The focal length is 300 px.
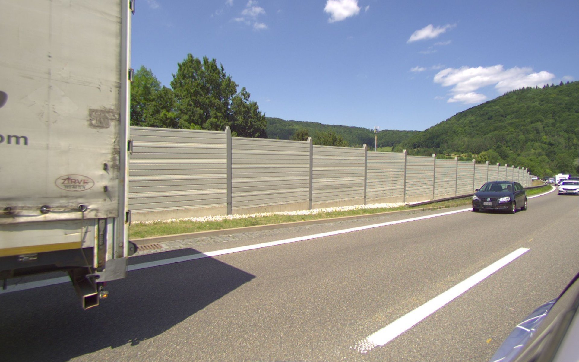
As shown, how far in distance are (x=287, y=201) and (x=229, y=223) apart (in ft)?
12.3

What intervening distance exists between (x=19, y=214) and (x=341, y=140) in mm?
48655

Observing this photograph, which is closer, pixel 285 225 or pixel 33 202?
pixel 33 202

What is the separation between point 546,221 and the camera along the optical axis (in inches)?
415

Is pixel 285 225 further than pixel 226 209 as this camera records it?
No

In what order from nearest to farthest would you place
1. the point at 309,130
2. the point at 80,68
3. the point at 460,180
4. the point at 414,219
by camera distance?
1. the point at 80,68
2. the point at 414,219
3. the point at 460,180
4. the point at 309,130

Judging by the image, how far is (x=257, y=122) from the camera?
37.5m

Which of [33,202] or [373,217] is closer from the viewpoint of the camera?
[33,202]

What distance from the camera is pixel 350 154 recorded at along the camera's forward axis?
1473 cm

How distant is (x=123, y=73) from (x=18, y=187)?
115 centimetres

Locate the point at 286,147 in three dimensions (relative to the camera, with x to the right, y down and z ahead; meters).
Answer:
(0.04, -1.17, 12.17)

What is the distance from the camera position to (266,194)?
1164 cm

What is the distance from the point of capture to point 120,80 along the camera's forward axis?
257 centimetres

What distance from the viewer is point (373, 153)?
52.2 ft

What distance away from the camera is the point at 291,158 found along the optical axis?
12.4 meters

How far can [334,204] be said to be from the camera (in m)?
14.2

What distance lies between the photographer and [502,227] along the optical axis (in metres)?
9.21

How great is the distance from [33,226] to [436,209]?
51.9ft

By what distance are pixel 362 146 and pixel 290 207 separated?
5.37 meters

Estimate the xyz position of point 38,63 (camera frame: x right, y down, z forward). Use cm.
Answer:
(-181, -80, 220)

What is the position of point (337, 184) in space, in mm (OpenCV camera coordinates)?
(2485, 303, 14227)

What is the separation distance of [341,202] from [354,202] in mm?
1086

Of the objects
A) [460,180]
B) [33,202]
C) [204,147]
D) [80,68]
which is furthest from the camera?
[460,180]
